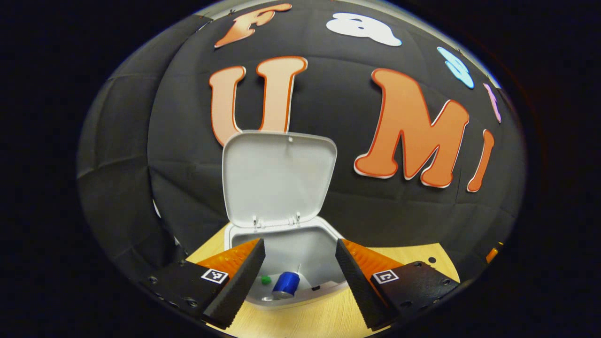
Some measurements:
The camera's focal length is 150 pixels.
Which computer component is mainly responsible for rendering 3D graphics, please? The graphics card (GPU)
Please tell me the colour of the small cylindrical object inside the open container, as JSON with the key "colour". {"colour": "blue"}
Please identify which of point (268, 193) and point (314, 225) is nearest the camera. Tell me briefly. Point (268, 193) is closest.
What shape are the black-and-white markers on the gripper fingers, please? Roughly square
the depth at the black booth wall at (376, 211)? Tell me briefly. About 0.401 metres.
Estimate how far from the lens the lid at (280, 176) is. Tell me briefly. The camera is 0.264 metres from the lid at (280, 176).
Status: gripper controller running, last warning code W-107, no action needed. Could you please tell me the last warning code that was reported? W-107
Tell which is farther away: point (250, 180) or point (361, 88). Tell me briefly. The farther one is point (361, 88).
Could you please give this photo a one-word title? Container
